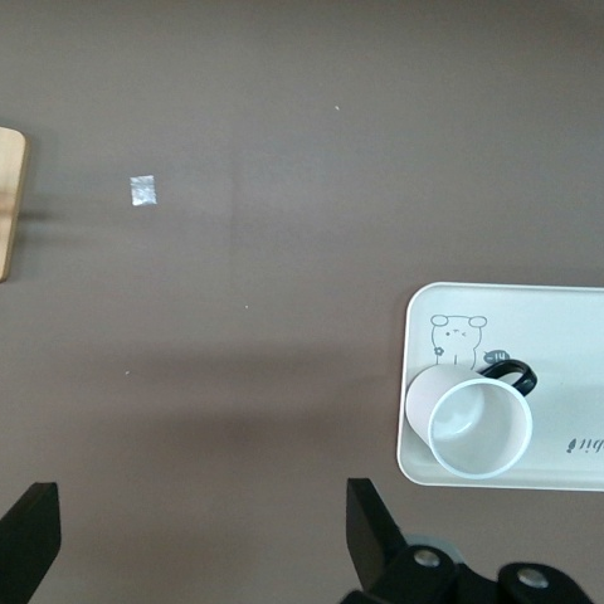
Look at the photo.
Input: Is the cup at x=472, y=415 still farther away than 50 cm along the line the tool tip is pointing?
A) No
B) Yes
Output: A)
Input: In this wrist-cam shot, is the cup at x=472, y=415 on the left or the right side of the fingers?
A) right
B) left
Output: A)
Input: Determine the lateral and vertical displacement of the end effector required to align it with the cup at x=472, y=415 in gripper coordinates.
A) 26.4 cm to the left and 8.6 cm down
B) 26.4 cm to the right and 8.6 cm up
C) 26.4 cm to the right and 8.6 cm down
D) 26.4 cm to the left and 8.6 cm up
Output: C)
